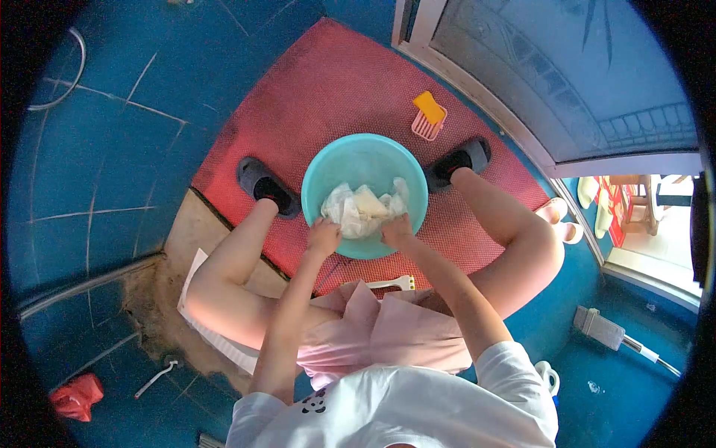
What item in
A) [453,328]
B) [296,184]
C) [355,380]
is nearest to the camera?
[355,380]

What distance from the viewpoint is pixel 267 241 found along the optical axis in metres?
0.713

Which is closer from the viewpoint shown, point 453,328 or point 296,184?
point 453,328

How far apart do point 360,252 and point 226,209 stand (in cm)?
50.2

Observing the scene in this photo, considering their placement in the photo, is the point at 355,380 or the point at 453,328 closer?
the point at 355,380

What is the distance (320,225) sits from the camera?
0.556 m

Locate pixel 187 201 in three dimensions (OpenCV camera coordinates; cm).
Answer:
(-66.3, -10.9, 70.8)

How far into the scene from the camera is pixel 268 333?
1.133 ft

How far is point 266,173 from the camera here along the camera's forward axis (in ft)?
2.281

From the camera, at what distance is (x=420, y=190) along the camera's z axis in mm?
583

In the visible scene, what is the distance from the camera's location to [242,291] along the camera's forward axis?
0.422m

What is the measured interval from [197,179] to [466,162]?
3.114 feet

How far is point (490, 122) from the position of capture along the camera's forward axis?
63.5 centimetres

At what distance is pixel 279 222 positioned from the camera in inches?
28.41

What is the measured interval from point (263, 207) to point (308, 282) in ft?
0.873

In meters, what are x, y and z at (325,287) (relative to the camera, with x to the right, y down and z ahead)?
(-0.110, 0.198, 0.756)

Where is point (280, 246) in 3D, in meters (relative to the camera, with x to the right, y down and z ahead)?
(-0.255, 0.056, 0.729)

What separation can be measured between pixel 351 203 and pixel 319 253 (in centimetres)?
18.1

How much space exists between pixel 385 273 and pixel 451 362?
39.9cm

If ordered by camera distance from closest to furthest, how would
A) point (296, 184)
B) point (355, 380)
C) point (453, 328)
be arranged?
1. point (355, 380)
2. point (453, 328)
3. point (296, 184)

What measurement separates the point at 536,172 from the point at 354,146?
671mm

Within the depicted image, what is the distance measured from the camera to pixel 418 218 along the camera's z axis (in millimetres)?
602

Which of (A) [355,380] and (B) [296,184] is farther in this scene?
(B) [296,184]
